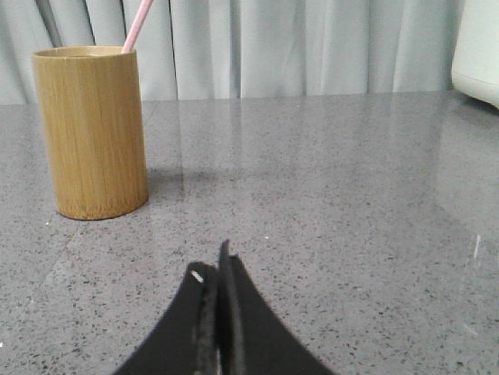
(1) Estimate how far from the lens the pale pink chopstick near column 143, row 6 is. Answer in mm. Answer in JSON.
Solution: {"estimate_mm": 342}
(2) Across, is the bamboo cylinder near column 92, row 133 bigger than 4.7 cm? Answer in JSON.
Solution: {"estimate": true}
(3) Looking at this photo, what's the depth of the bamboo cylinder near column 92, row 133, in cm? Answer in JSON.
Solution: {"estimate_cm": 34.0}
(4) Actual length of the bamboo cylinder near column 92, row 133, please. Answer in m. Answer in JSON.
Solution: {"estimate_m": 0.151}
